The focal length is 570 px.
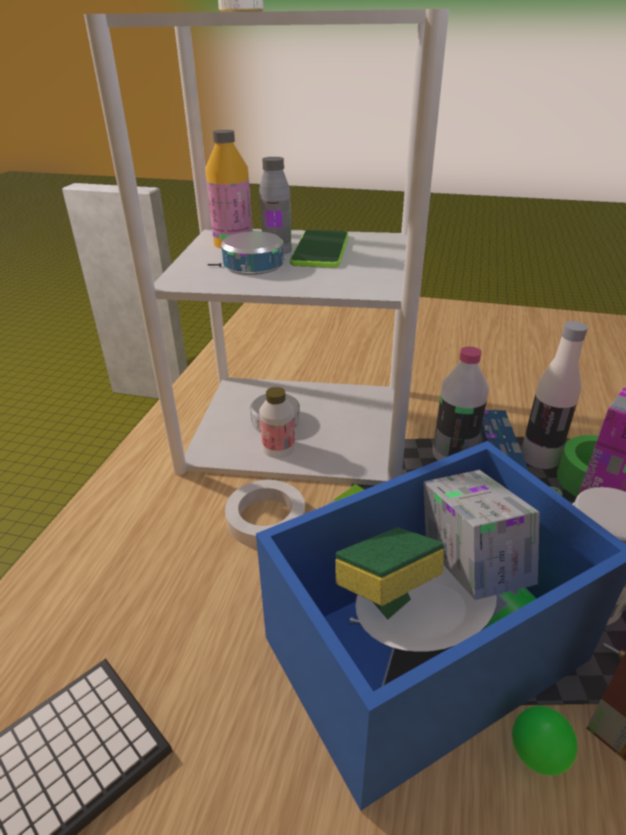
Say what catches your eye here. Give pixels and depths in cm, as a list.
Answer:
- sponge (389, 565): 52.1 cm

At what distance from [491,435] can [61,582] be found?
2.149 ft

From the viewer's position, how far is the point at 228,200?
81.4 cm

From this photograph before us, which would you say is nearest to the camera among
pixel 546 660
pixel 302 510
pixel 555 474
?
pixel 546 660

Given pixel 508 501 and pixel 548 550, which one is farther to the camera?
pixel 548 550

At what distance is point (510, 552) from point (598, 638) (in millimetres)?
165

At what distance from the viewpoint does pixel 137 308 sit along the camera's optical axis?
1.98 m

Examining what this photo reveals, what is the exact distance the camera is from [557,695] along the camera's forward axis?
59.4 cm

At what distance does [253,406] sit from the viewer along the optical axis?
0.96 m

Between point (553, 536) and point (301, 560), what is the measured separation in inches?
10.60

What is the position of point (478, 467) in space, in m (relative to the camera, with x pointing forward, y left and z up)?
(0.674, -0.196, -0.059)

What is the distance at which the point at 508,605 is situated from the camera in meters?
0.59

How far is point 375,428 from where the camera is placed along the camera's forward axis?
96.7 centimetres

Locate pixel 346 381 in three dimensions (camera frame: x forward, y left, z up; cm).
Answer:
(111.9, -6.6, 7.1)

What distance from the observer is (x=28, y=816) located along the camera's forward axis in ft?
1.63

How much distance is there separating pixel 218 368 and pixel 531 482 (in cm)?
65.3

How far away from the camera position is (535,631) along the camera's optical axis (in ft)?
1.63

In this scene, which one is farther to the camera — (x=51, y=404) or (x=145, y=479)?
(x=51, y=404)
